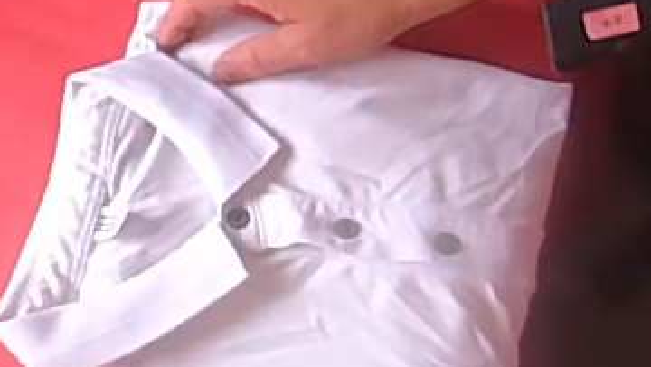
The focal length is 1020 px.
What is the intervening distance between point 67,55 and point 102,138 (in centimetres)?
6.9

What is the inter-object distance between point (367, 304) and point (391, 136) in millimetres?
88

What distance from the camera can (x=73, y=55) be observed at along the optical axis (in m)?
0.581

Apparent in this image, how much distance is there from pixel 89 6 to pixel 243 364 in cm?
22.5

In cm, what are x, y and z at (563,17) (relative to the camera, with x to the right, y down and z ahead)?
(11.0, -7.7, 46.4)

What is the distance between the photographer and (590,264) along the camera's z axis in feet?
3.628

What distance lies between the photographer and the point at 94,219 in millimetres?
529

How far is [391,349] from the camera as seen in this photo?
0.492 meters

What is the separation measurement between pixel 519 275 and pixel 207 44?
0.207 m

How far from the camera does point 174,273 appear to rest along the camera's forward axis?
1.681ft

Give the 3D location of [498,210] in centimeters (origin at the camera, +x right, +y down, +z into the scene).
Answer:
(8.7, 1.4, 50.9)

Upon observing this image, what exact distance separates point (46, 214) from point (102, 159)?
40mm

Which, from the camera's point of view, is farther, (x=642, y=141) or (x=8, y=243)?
(x=642, y=141)

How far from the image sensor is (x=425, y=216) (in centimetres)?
50.6

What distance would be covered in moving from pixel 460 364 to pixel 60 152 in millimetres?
234

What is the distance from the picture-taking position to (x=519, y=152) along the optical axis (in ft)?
1.728

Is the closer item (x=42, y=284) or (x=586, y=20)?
(x=586, y=20)

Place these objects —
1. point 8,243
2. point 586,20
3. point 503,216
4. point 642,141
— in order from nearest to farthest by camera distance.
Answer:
point 586,20 → point 503,216 → point 8,243 → point 642,141

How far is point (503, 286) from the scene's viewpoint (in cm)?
50.1

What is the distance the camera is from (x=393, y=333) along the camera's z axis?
0.494 metres

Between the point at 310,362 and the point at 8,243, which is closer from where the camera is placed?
the point at 310,362

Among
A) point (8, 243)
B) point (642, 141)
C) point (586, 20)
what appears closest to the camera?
point (586, 20)

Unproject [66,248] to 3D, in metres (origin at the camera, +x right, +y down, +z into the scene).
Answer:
(-0.130, 0.033, 0.530)
